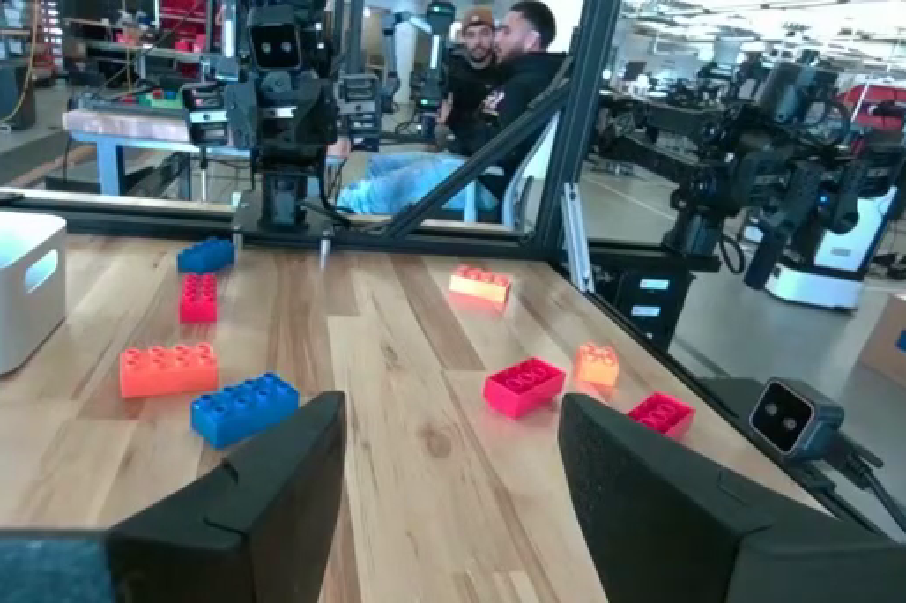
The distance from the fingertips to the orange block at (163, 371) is 34.2 centimetres.
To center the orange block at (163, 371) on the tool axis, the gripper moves 18.4 centimetres left and 11.2 centimetres down.
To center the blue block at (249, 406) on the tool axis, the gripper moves 11.5 centimetres left and 12.1 centimetres down.
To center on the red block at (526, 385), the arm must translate right.
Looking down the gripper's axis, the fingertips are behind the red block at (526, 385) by 29.9 centimetres.
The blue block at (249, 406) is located 28.6 centimetres from the end effector's fingertips.
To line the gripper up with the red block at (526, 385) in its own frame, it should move 7.7 centimetres right and 13.9 centimetres down.
